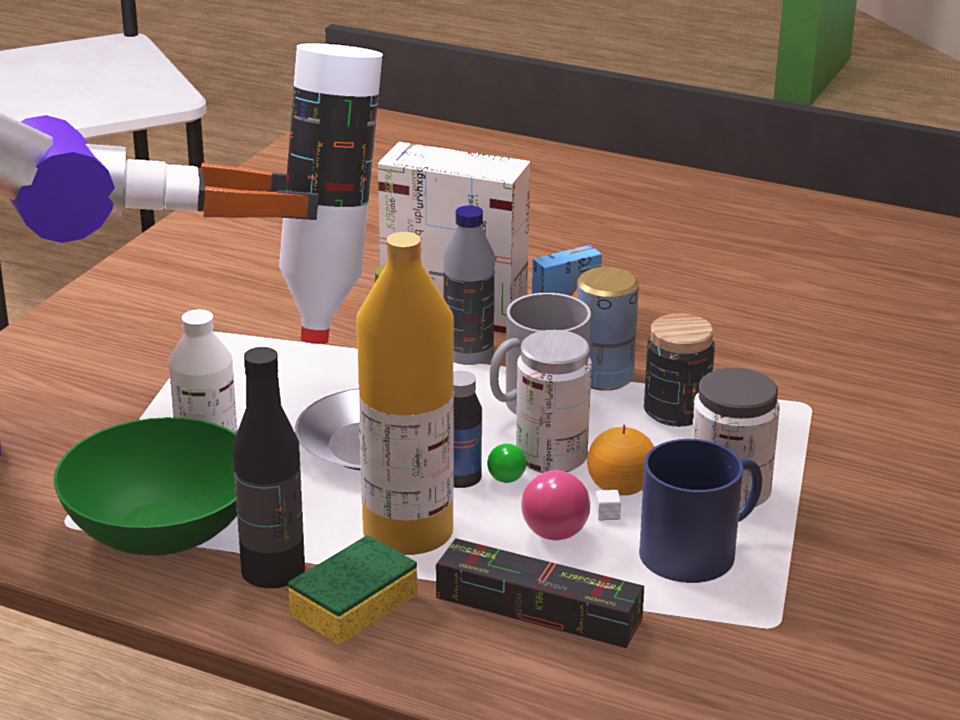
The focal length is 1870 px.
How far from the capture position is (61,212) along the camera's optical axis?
6.147 feet

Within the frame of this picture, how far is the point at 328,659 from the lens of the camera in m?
1.634

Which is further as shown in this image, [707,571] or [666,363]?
[666,363]

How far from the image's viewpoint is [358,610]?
165.0 centimetres

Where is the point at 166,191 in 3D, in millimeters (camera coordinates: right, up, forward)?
(-316, 170, 1883)

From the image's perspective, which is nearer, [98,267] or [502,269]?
[502,269]

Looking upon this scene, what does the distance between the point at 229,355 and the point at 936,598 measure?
0.723 m

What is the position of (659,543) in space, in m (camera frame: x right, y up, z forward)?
(0.166, -0.170, 1.726)

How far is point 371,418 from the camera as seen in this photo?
5.604ft

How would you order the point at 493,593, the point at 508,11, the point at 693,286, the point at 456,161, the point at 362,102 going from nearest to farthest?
1. the point at 493,593
2. the point at 362,102
3. the point at 456,161
4. the point at 693,286
5. the point at 508,11

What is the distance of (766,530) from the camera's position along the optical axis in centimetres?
180.9

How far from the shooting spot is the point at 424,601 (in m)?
1.708

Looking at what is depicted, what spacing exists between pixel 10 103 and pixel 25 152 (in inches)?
59.72

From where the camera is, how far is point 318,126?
6.238 feet

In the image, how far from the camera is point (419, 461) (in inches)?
67.68

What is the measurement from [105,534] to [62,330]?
50.2cm

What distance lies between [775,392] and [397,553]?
0.399m
